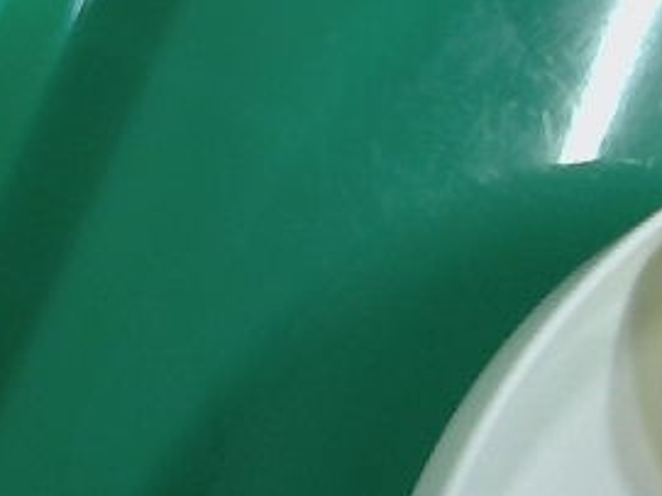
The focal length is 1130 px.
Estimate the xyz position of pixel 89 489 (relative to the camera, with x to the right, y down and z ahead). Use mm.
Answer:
(-35, 35, 162)

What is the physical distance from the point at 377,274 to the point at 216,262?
0.026 meters

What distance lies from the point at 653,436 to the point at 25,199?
9.9 cm

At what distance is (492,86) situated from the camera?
186 millimetres

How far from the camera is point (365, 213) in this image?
178 millimetres

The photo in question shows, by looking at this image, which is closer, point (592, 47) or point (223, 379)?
point (223, 379)

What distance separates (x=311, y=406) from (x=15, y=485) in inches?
1.78

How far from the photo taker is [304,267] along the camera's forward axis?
0.572ft

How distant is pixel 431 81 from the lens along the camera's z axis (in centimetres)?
18.2

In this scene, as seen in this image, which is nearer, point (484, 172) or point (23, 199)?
point (23, 199)

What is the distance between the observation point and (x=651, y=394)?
17.4cm

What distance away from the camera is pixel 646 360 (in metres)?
0.173

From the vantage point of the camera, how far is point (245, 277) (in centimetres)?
17.1

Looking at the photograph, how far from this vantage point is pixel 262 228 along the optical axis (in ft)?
0.564

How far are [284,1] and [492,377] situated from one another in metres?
0.065

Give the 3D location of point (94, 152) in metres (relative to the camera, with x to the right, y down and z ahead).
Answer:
(-0.034, -0.014, 0.162)

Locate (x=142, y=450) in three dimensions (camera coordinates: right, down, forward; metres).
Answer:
(-0.027, 0.029, 0.165)

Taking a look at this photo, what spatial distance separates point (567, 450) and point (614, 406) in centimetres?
1.0

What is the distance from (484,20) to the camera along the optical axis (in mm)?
185

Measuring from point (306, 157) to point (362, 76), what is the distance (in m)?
0.016

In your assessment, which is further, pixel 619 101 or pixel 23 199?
pixel 619 101
